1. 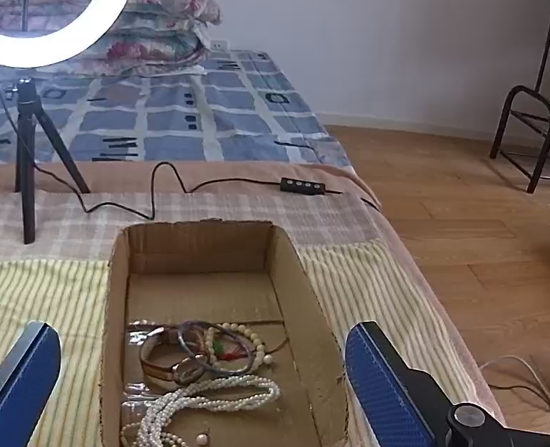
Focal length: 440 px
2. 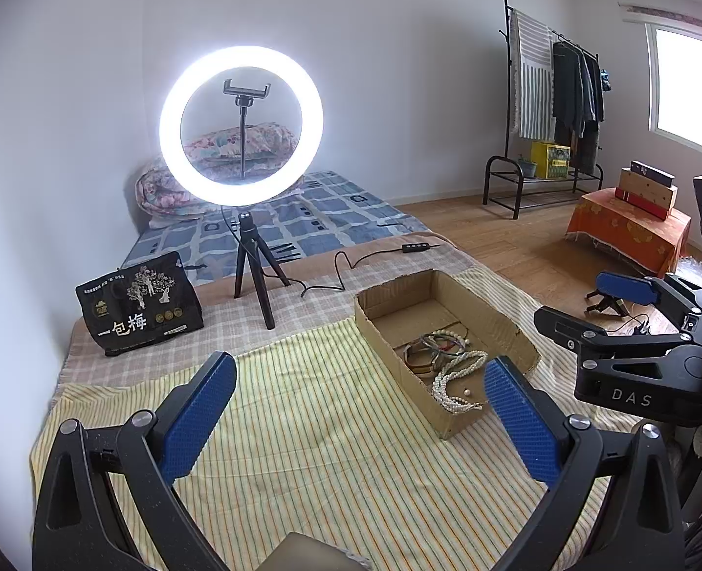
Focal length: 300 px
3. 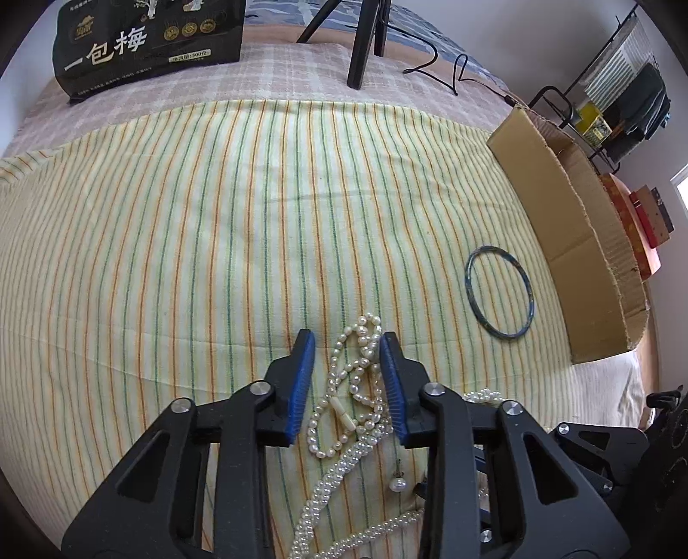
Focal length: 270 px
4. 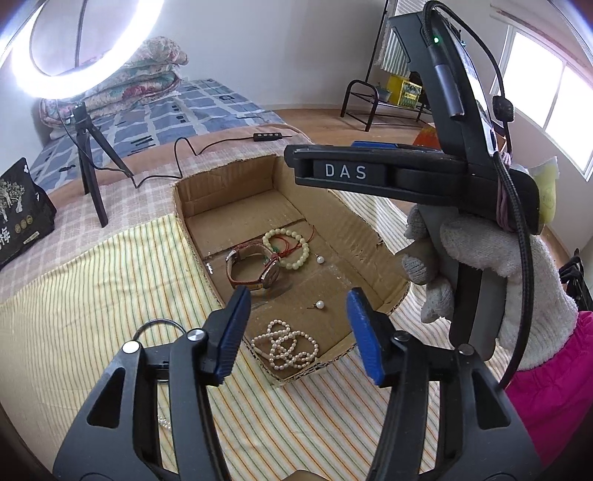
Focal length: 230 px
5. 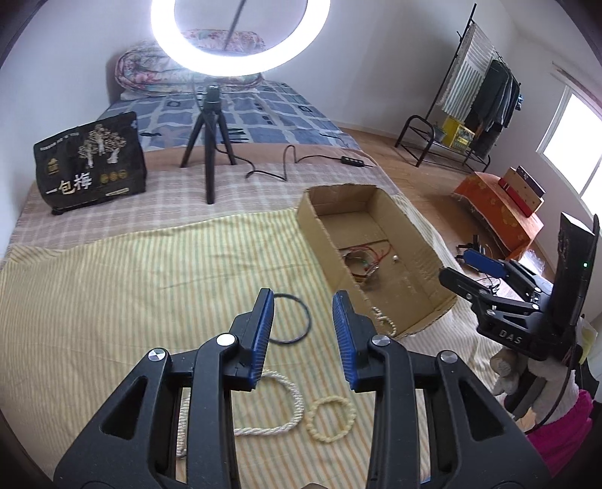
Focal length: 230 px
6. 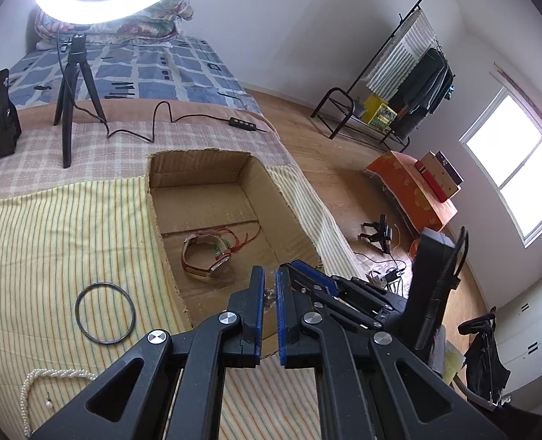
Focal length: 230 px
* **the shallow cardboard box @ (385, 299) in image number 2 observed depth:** 50.7 centimeters.
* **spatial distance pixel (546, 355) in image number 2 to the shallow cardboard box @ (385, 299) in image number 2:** 29.2 centimeters.
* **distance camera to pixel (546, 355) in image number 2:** 40.5 centimeters.
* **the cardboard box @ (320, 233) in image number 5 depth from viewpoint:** 31.6 centimeters.
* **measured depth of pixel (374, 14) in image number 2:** 125.3 centimeters.
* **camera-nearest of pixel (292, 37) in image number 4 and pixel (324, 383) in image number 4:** Pixel (324, 383) in image number 4.
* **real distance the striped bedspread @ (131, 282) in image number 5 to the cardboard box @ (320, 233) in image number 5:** 26.7 centimeters.
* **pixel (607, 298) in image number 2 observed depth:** 86.7 centimeters.
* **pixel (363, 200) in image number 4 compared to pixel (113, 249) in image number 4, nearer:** Pixel (113, 249) in image number 4.
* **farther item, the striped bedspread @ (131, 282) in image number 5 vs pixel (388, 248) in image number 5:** Pixel (388, 248) in image number 5.
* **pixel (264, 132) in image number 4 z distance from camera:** 53.8 centimeters.
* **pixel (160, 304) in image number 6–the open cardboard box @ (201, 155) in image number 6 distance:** 20.2 centimeters.
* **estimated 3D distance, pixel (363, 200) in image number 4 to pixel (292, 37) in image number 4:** 164.7 centimeters.
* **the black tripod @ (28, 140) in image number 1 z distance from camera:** 46.7 centimeters.
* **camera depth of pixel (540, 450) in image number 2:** 6.2 centimeters.
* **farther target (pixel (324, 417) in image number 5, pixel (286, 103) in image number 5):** Pixel (286, 103) in image number 5.
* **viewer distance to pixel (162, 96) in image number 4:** 77.1 centimeters.
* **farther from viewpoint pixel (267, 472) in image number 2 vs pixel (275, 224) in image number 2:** Pixel (275, 224) in image number 2.
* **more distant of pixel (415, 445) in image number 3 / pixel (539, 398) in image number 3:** Pixel (539, 398) in image number 3.
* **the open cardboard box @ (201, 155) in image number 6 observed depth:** 29.7 centimeters.
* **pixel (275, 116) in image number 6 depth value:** 148.7 centimeters.
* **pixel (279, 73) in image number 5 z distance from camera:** 130.4 centimeters.
